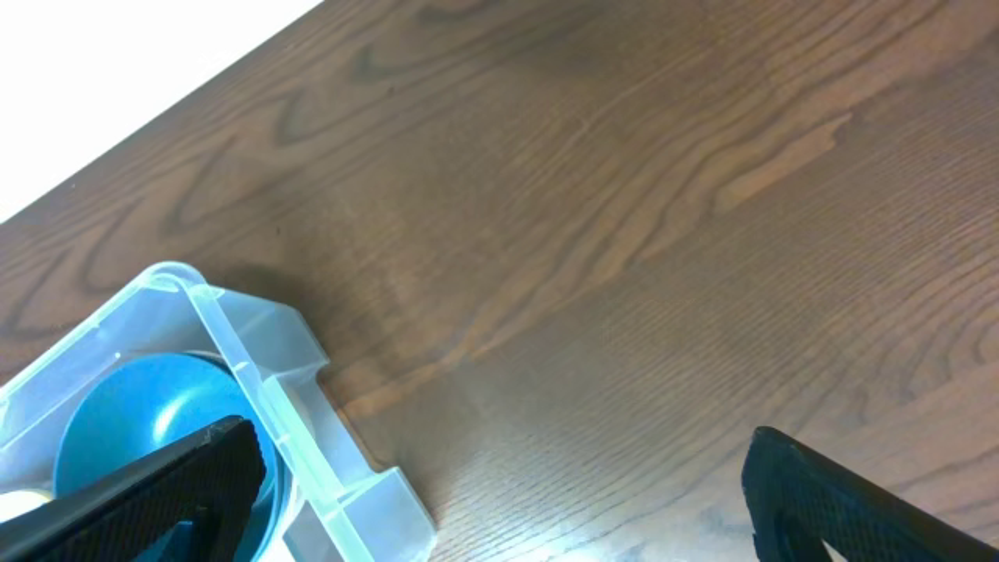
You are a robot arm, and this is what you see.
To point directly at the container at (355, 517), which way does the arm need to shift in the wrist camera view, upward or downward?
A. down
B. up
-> A. down
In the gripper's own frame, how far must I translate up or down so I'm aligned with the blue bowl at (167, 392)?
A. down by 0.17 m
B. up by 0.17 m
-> A. down by 0.17 m
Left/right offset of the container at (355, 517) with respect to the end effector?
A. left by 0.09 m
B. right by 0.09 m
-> A. left by 0.09 m
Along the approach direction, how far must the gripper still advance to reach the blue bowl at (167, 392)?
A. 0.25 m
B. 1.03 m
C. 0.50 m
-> A. 0.25 m
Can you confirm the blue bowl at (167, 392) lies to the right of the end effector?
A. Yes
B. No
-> B. No
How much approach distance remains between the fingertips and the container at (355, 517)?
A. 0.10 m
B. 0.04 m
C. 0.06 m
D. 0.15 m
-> D. 0.15 m
